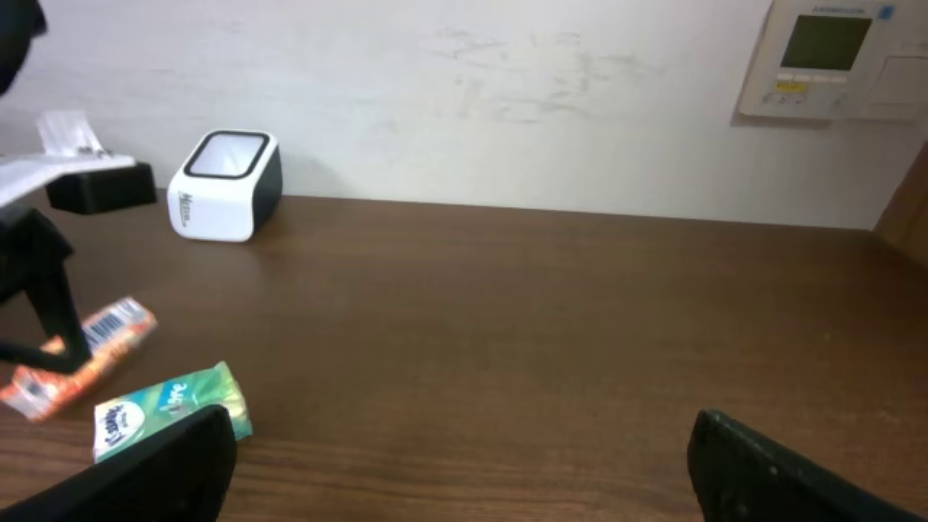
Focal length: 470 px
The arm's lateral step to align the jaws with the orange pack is 0.230 m to the left.
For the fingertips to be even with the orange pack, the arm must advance 0.187 m.
